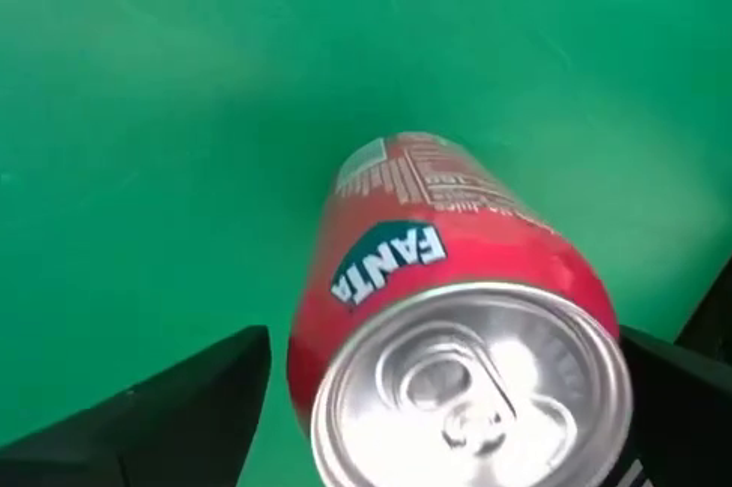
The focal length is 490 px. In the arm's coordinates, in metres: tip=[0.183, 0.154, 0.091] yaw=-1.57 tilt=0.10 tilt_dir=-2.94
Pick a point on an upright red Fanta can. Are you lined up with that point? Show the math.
Upright red Fanta can: at (448, 262)
Going straight down, the gripper lands at: (446, 349)
Gap right in the image ≈ -0.003 m
Gap up in the image ≈ 0.030 m
Image right, in the arm's axes = (cos(yaw), sin(yaw)) = (cos(-1.57), sin(-1.57)) = (0.001, -1.000)
Image up, in the arm's axes = (-sin(yaw), cos(yaw)) = (1.000, 0.001)
Move = gap right · image right + gap up · image up = -0.003 · (0.001, -1.000) + 0.030 · (1.000, 0.001) = (0.030, 0.003) m
New position = tip + move = (0.183, 0.154) + (0.030, 0.003) = (0.213, 0.157) m
Length of the move = √(0.030² + 0.003²) = 0.030 m
Lined up (within 0.02 m)? 0.030 ≥ 0.02, so no
